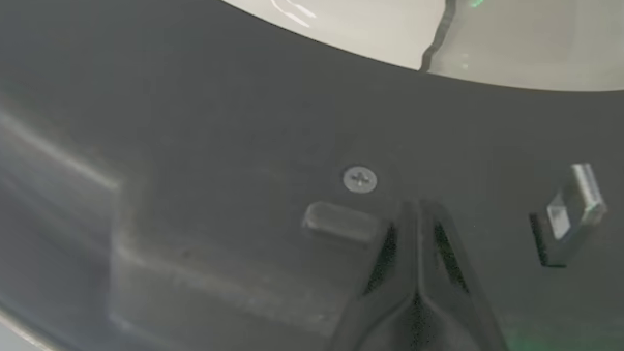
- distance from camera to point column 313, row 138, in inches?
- 5 inches
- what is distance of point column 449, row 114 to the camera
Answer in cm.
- 13 centimeters
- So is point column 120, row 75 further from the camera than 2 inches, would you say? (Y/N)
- Y
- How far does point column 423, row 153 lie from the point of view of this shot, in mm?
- 122 millimeters
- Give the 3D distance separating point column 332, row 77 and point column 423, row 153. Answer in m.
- 0.03 meters
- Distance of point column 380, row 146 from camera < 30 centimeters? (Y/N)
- Y
